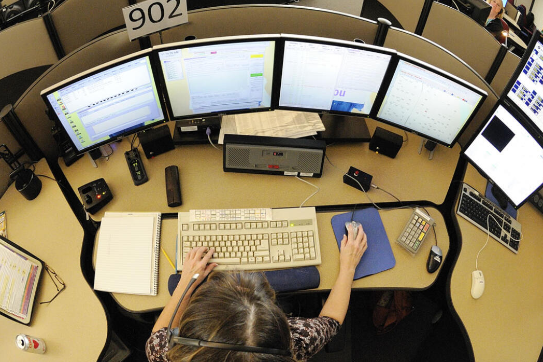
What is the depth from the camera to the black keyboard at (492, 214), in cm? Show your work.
Opposite edges: (459, 196), (520, 239)
Actual size across the line of sight ~ 30.7 cm
Apparent size = sqrt((520 - 459)**2 + (239 - 196)**2) = 75 px
Focal length ~ 390 px
Distance from the camera = focal length * actual size / apparent size = 390 * 30.7 / 75 = 159.6 cm
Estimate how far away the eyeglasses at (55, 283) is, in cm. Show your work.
Opposite edges: (46, 263), (41, 304)
Actual size across the line of sight ~ 15.5 cm
Apparent size = sqrt((46 - 41)**2 + (304 - 263)**2) = 41 px
Distance from the camera = focal length * actual size / apparent size = 390 * 15.5 / 41 = 147.4 cm
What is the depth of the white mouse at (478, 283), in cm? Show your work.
Opposite edges: (478, 269), (477, 299)
Actual size across the line of sight ~ 10.8 cm
Apparent size = sqrt((478 - 477)**2 + (299 - 269)**2) = 30 px
Distance from the camera = focal length * actual size / apparent size = 390 * 10.8 / 30 = 140.4 cm
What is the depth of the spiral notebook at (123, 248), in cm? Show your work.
Opposite edges: (127, 212), (127, 294)
Actual size across the line of sight ~ 31.4 cm
Apparent size = 294 - 212 = 82 px
Distance from the camera = focal length * actual size / apparent size = 390 * 31.4 / 82 = 149.3 cm
